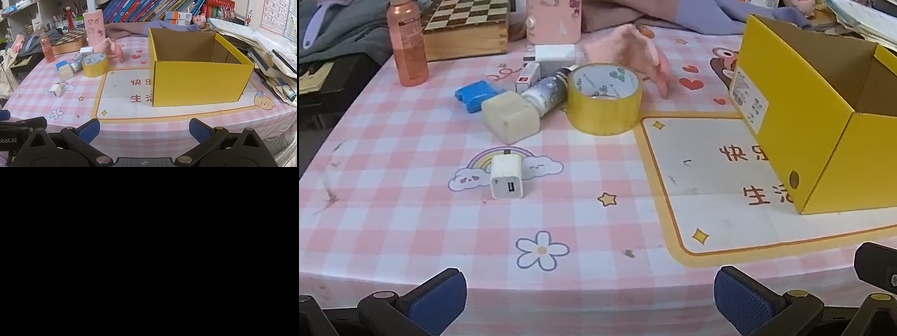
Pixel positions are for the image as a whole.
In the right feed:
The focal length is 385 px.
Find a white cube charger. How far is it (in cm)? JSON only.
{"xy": [507, 180], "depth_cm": 31.2}
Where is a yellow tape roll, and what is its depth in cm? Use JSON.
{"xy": [604, 97], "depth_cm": 38.1}
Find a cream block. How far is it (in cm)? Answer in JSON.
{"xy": [509, 118], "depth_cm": 36.7}
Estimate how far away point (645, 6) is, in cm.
64.5
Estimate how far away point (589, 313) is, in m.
0.276
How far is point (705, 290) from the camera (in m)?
0.275
